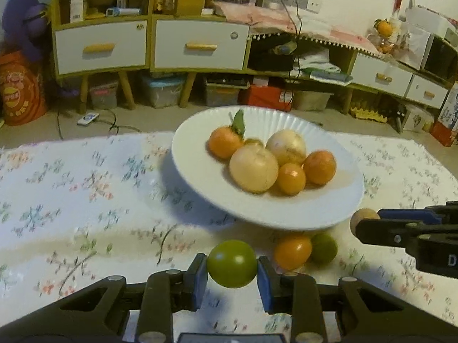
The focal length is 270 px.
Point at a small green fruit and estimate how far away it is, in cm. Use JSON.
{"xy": [231, 264], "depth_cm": 14.1}
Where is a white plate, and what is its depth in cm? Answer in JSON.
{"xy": [200, 184], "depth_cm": 23.0}
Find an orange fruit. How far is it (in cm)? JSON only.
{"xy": [292, 251], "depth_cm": 21.4}
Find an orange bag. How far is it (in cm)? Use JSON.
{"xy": [20, 88], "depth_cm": 78.8}
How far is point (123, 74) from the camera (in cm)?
92.5
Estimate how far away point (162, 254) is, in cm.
21.4
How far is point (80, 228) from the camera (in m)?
0.202
